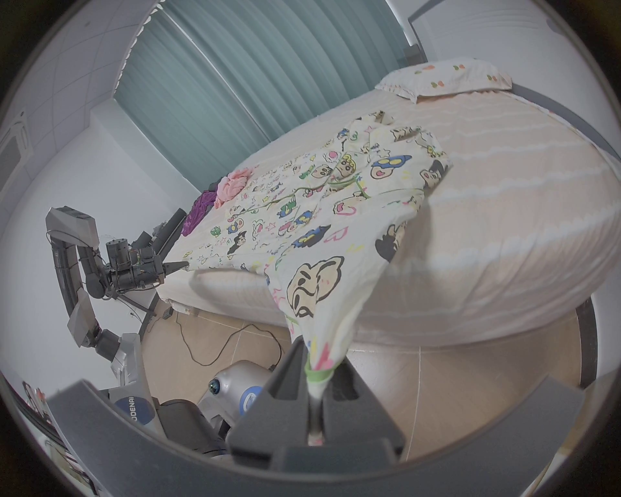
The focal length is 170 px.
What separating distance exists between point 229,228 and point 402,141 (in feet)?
1.43

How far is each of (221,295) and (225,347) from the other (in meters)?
0.64

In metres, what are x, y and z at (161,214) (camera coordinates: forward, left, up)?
(2.038, 2.304, 0.528)

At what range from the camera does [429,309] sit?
6.45 inches

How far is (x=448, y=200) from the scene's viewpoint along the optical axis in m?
0.15

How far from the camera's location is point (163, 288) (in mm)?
723

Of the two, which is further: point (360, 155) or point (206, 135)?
point (206, 135)

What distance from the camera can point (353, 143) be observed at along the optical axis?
1.081 feet

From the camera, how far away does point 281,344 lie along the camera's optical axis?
634mm

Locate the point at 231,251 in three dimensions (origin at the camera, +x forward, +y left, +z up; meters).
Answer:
(0.344, 0.172, -0.006)

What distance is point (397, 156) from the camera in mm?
183

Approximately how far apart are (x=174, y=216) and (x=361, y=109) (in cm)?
277.9

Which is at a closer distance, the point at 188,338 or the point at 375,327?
the point at 375,327

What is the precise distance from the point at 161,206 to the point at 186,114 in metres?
1.40

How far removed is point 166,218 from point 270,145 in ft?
6.97

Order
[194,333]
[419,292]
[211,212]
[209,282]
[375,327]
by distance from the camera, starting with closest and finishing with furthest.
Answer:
[419,292] → [375,327] → [209,282] → [211,212] → [194,333]

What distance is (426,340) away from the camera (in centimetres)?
22.8

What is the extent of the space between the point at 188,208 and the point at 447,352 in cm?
325.5

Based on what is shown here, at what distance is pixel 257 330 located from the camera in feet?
2.44

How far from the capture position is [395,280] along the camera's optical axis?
0.16m

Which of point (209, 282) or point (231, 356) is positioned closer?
point (209, 282)

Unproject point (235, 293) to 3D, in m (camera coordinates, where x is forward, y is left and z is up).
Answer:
(0.318, 0.151, -0.091)

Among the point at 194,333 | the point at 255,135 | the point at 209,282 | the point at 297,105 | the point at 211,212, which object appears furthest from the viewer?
the point at 255,135
